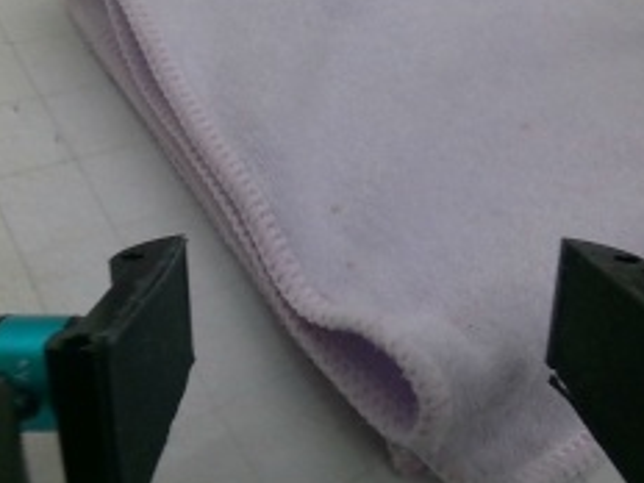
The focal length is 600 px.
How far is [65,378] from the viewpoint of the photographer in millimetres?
67

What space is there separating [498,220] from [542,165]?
0.03 metres

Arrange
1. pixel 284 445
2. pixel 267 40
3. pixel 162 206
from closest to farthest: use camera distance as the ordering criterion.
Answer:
pixel 284 445 → pixel 162 206 → pixel 267 40

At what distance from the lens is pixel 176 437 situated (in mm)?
111

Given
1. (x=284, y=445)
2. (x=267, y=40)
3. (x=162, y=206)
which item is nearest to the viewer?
(x=284, y=445)

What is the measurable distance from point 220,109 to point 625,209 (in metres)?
0.12

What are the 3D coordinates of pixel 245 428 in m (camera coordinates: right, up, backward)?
(-0.015, -0.036, -0.115)

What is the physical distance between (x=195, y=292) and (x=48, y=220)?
3.7cm

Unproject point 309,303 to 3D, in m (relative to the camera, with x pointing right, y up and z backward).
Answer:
(-0.002, -0.010, -0.096)

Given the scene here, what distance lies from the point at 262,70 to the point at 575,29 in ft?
0.44

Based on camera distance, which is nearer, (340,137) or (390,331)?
(390,331)

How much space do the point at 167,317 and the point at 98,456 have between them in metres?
0.02

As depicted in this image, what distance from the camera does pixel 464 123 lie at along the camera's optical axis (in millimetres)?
178

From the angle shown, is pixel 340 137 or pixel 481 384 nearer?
pixel 481 384

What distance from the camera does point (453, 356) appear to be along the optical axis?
0.306ft

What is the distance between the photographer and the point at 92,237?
0.13m

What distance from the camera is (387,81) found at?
0.586ft

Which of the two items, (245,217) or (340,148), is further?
(340,148)

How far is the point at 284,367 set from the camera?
12.5 centimetres

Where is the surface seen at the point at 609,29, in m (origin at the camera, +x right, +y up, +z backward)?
(0.112, 0.083, -0.237)

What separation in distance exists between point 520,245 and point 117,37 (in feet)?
0.38

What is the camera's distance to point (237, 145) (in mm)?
140

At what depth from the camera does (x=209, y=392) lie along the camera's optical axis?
11.8cm
